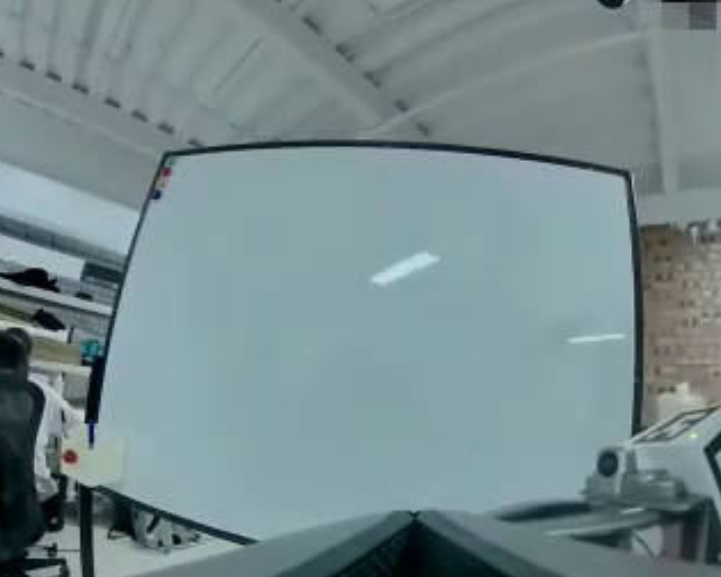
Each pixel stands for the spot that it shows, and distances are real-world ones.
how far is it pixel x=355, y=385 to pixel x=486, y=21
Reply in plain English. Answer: Measured point to point, pixel x=355, y=385 and pixel x=486, y=21 are 1.77 m apart.
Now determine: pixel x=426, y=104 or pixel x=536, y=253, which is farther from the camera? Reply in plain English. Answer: Checking pixel x=426, y=104 against pixel x=536, y=253, the farther from the camera turns out to be pixel x=426, y=104.
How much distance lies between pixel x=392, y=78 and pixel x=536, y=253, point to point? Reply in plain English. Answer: A string stretched from pixel x=392, y=78 to pixel x=536, y=253 would measure 1.72 m.
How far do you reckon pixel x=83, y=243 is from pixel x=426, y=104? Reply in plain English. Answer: Taking depth into account, pixel x=83, y=243 and pixel x=426, y=104 are 2.37 m apart.
